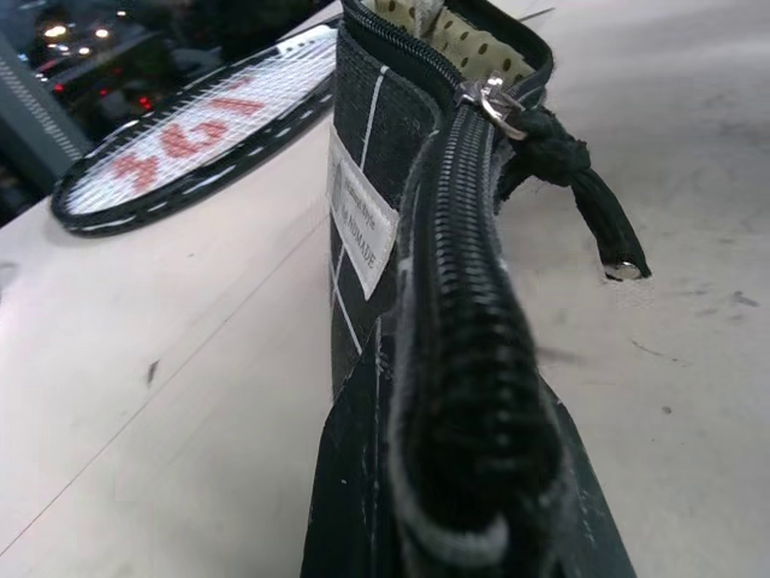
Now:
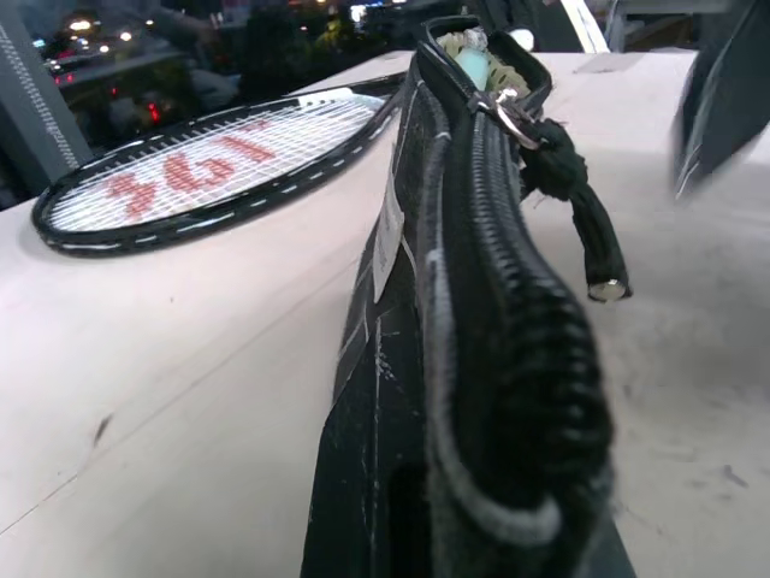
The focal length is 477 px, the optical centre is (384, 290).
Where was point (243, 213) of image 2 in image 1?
[244, 163]
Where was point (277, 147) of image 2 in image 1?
[264, 97]
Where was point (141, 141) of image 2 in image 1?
[135, 121]
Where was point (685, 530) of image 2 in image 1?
[699, 353]
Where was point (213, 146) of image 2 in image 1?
[203, 110]
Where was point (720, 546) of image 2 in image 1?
[732, 359]
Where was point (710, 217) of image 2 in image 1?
[709, 68]
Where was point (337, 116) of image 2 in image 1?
[318, 55]
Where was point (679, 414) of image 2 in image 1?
[687, 256]
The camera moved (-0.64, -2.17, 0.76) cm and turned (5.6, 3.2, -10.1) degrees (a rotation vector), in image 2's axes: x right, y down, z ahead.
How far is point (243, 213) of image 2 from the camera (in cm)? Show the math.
Match in image 1: (244, 163)
Lens distortion: small
Corrected for the turn = (244, 163) rotated by (-5.6, -3.2, 10.1) degrees = (239, 185)
Disparity in y = 185 - 213 = -28 px
Pixels from centre = 185 - 290 = -105 px
Depth = (focal length * move down - pixels from centre * move ahead) / disparity = (477 * (-2.17) - (-105) * 0.76) / (-28) = (-1035.09 - (-79.8)) / (-28) = -955.29 / (-28) = 34.1 cm
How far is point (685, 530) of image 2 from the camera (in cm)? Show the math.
Match in image 1: (699, 353)
Lens distortion: small
Corrected for the turn = (699, 353) rotated by (-5.6, -3.2, 10.1) degrees = (649, 450)
Disparity in y = 450 - 530 = -80 px
Pixels from centre = 450 - 290 = 160 px
Depth = (focal length * move down - pixels from centre * move ahead) / disparity = (477 * (-2.17) - 160 * 0.76) / (-80) = (-1035.09 - 121.6) / (-80) = -1156.69 / (-80) = 14.5 cm
